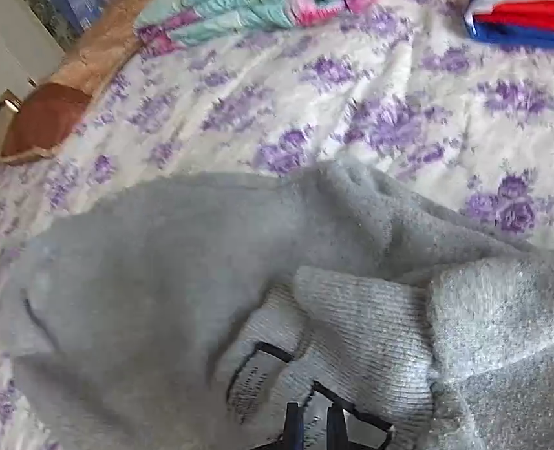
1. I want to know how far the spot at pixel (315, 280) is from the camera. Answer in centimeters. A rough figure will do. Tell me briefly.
15 cm.
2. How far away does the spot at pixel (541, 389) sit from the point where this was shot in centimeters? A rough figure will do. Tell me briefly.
Its depth is about 10 cm.
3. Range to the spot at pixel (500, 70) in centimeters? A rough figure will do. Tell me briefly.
Somewhere near 26 cm.
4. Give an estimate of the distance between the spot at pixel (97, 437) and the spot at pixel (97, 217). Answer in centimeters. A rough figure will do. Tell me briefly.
About 15 cm apart.
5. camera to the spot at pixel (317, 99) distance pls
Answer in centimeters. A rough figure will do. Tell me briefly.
About 31 cm.
